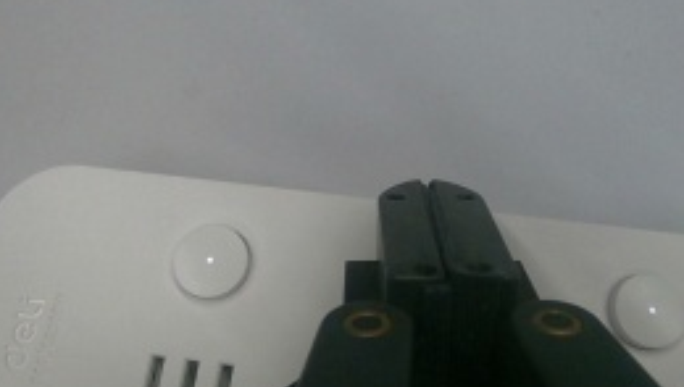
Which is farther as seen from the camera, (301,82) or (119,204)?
(301,82)

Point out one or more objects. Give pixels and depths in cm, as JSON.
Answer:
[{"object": "white power strip", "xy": [67, 314], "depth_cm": 10.8}]

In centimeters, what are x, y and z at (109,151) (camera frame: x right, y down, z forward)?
(-6.1, -1.1, 15.2)

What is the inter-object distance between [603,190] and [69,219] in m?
0.127

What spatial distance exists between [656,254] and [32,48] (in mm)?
166

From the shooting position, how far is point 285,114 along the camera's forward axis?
0.509ft

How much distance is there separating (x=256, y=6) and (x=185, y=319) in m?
0.097

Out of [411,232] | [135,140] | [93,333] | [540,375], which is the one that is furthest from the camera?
[135,140]

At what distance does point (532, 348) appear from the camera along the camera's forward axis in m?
0.064

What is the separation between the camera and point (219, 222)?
4.45 inches

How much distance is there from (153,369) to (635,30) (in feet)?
0.510

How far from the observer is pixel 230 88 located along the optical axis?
6.21 inches

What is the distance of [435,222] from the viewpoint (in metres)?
0.088

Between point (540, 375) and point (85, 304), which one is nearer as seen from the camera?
point (540, 375)

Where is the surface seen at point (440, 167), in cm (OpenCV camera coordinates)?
(2.6, -0.7, 15.0)

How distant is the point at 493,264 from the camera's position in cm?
7.5

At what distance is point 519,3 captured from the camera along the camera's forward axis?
16.6 centimetres

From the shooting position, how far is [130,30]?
164mm
